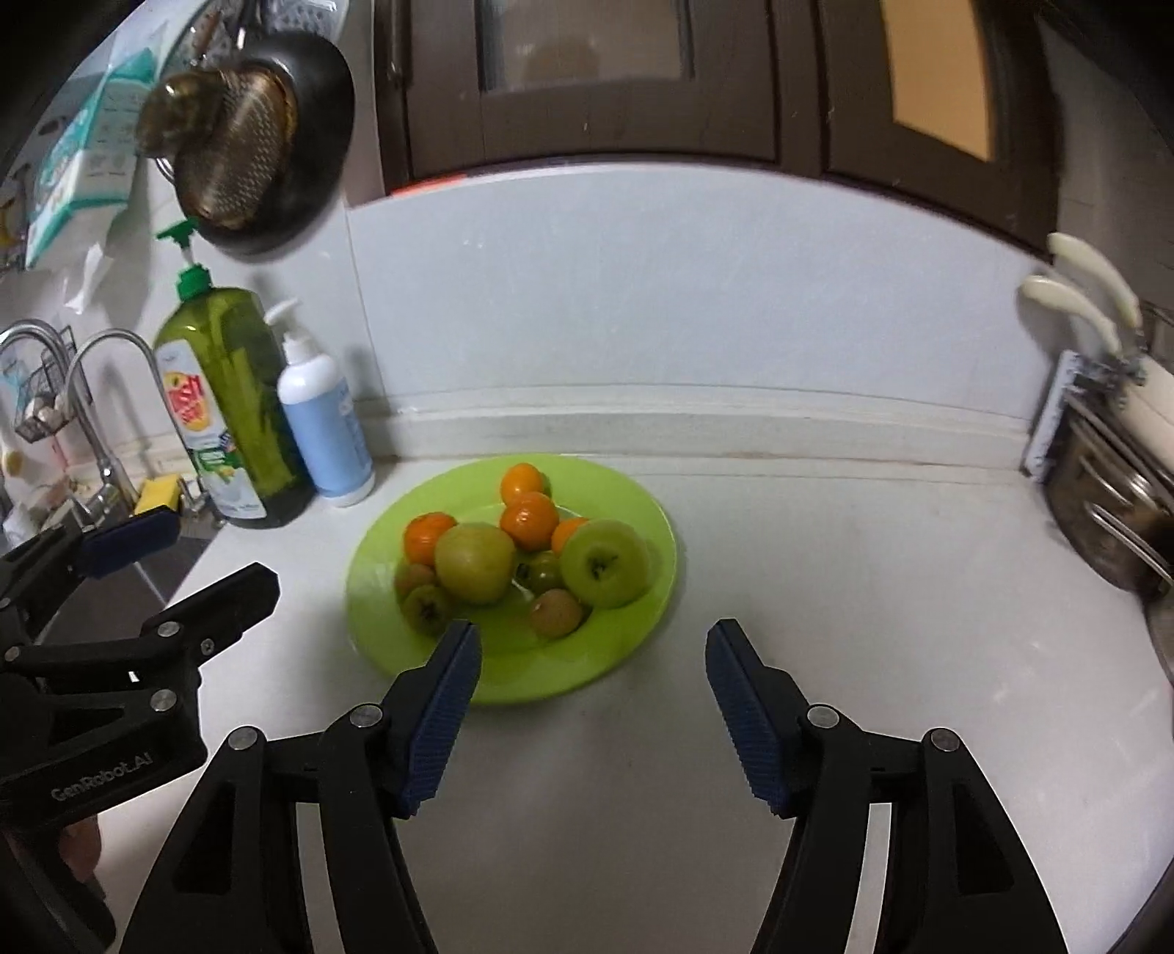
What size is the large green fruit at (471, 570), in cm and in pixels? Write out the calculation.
Real size: about 4.7 cm
Opposite edges: (466, 601), (481, 523)
Size in pixels = sqrt((481 - 466)^2 + (601 - 523)^2) = 79 px
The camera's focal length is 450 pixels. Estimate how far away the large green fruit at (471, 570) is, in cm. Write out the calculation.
Distance = focal length * real size / size in pixels = 450 * 4.7 / 79 = 26.8 cm
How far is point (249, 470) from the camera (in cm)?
30.4
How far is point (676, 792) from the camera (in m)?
0.182
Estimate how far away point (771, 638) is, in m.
0.248
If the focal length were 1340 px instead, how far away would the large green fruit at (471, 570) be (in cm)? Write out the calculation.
Distance = focal length * real size / size in pixels = 1340 * 4.7 / 79 = 79.7 cm
